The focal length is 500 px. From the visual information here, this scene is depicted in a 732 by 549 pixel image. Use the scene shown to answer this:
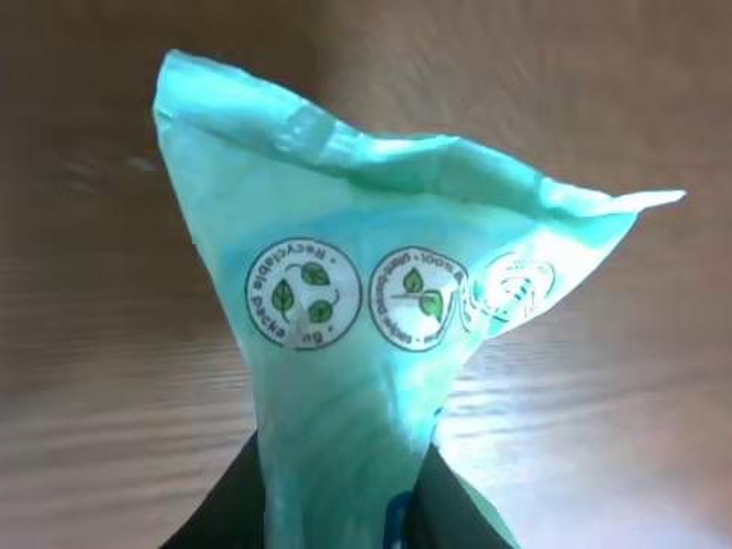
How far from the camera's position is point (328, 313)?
2.82 inches

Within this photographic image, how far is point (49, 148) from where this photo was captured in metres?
0.101

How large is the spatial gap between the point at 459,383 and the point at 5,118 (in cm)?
15.5

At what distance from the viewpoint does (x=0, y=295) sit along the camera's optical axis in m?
0.108

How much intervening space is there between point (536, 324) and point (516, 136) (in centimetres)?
7.1

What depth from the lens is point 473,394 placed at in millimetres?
186

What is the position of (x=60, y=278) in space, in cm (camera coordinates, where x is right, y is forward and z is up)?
(-7.2, 11.2, -0.1)

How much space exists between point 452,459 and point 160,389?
11.7cm

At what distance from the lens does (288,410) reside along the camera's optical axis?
6.9 centimetres

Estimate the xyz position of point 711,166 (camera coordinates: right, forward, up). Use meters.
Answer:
(0.128, 0.190, 0.040)

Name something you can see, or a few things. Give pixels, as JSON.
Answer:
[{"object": "thin green packet", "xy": [369, 290]}]

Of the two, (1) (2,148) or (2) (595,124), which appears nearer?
(1) (2,148)

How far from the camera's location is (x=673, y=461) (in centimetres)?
27.2

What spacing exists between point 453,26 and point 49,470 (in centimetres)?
16.0

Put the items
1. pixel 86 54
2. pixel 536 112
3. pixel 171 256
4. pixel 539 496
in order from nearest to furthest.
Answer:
pixel 86 54
pixel 171 256
pixel 536 112
pixel 539 496

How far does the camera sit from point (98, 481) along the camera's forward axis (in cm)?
13.7

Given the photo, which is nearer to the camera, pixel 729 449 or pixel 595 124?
pixel 595 124

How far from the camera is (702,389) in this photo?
0.834ft
